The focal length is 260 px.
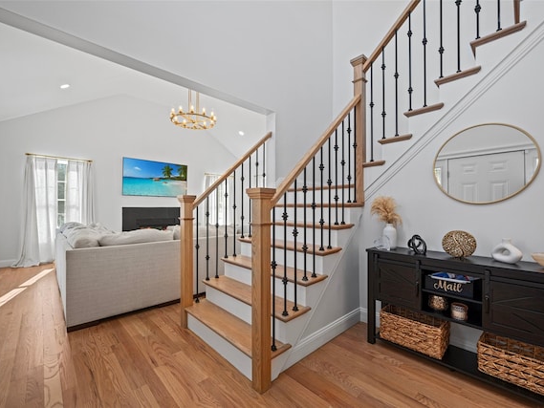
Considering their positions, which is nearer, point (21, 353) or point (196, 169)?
point (21, 353)

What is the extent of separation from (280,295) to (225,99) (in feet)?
6.61

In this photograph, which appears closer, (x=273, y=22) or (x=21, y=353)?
(x=21, y=353)

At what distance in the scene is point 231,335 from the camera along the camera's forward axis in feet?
6.19

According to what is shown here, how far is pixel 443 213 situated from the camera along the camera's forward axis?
6.93 feet

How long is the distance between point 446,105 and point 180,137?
649cm

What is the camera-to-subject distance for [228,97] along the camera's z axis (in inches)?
105

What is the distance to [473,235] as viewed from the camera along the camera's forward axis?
1966 mm

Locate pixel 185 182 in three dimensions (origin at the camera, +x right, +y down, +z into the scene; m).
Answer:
(-2.44, -0.59, 7.25)

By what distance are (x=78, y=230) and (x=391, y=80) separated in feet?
13.6

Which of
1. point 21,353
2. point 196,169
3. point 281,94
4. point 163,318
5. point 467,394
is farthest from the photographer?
point 196,169

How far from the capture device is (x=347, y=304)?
241cm

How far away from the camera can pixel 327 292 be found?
2163 mm

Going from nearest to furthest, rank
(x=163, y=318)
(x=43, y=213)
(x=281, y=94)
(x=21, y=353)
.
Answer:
(x=21, y=353) → (x=163, y=318) → (x=281, y=94) → (x=43, y=213)

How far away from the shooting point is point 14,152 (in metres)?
4.80

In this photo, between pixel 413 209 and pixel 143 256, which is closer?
pixel 413 209

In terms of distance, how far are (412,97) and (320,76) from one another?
4.04 feet

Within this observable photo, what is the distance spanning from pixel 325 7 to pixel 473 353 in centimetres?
431

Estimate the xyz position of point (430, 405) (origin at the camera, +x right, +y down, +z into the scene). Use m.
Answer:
(0.90, 1.15, 1.50)

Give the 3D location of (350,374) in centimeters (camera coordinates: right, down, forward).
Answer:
(53, 115, 177)

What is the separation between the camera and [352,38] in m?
3.62

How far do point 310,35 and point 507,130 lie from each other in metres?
2.63

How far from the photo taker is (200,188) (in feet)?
25.0
